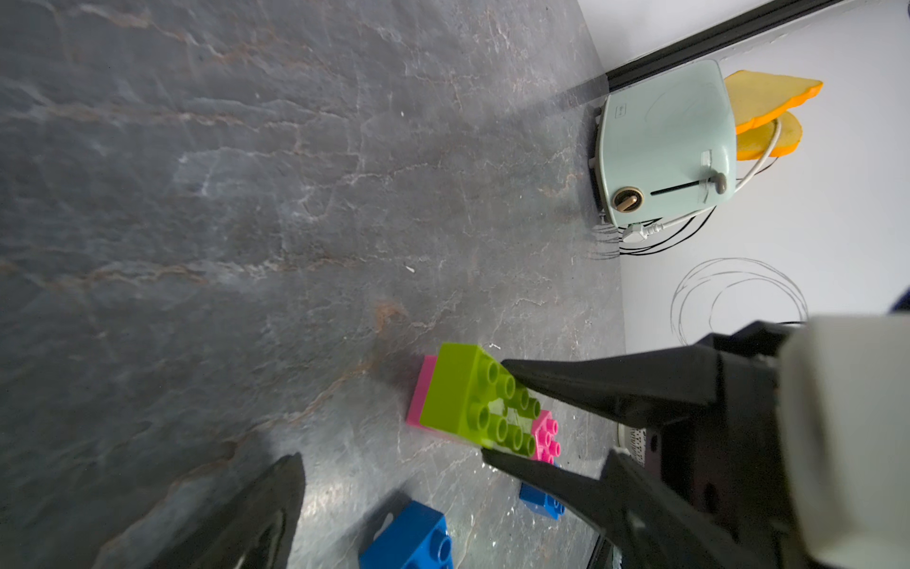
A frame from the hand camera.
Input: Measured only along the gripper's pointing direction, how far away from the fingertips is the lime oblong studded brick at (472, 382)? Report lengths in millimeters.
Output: ~31 mm
